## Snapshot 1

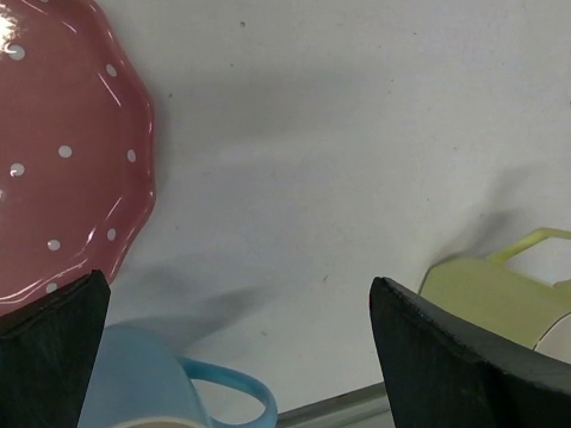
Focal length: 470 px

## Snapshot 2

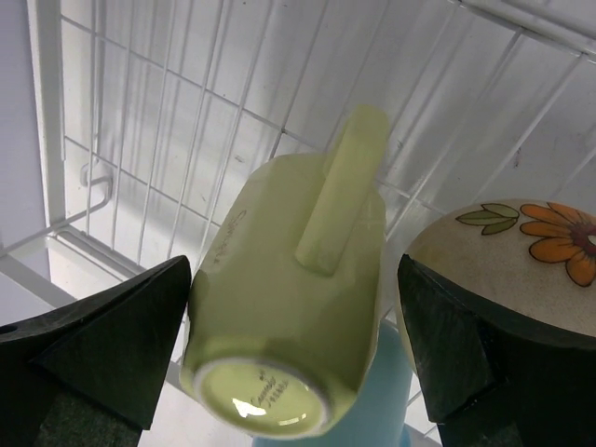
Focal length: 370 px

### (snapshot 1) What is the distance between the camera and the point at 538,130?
388 millimeters from the camera.

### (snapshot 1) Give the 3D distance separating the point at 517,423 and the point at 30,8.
roughly 243 millimeters

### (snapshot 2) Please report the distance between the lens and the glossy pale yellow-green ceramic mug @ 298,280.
Depth: 116 millimeters.

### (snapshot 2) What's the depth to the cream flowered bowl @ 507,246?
Somewhere near 148 millimeters.

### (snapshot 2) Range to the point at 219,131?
269 millimeters, roughly.

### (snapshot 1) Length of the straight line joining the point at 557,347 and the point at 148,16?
It comes to 344 millimeters.

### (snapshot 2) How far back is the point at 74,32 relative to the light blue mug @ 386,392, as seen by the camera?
By about 75 millimeters.

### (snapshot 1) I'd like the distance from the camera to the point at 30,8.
210 millimeters.

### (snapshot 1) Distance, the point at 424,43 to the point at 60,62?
About 228 millimeters, straight-line.

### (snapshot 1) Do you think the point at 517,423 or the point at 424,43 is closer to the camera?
The point at 517,423 is closest.

